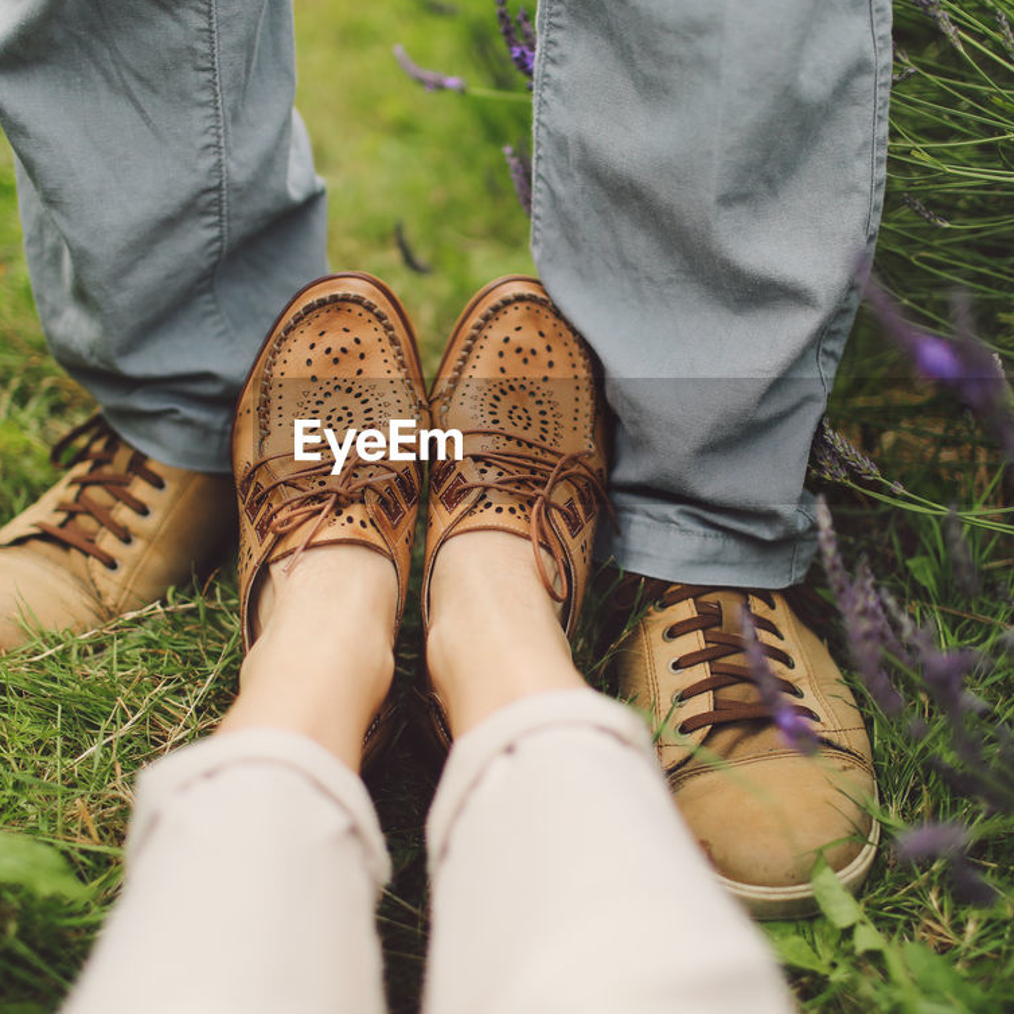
> How far is the sneaker toe cap near (776,818) from where the picture was taken?
A) 167.8 cm
B) 92.7 cm
C) 51.2 cm
C) 51.2 cm
> Estimate the distance from the camera to pixel (588,229).
A) 15.6 cm
B) 24.0 cm
C) 56.8 cm
D) 37.0 cm
C) 56.8 cm
> distance from camera to the tan brogue shoe near (338,398)?
A) 62.1 cm
B) 625.2 cm
C) 134.1 cm
D) 289.6 cm
A) 62.1 cm
